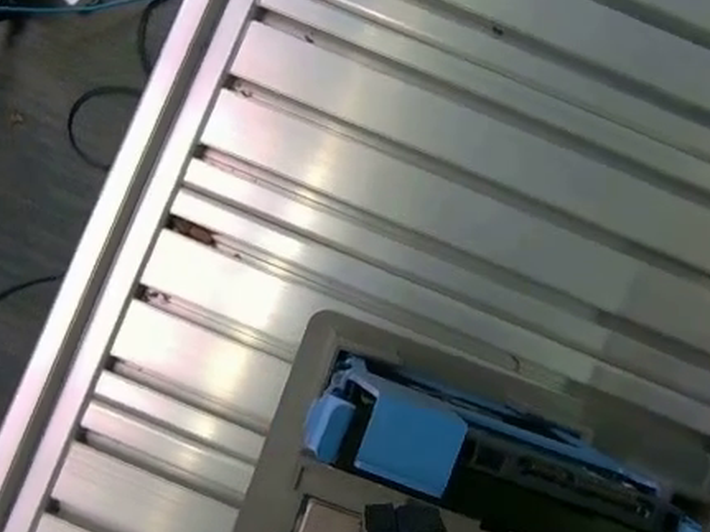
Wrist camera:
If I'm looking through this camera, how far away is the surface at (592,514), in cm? 18.2 centimeters
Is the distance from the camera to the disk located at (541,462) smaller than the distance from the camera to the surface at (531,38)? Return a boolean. true
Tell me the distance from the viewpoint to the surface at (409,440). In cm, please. 17.9 centimeters
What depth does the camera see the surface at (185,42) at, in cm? 34.7 centimeters
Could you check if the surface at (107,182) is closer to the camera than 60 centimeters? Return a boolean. true
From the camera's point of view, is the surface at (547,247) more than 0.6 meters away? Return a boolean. false
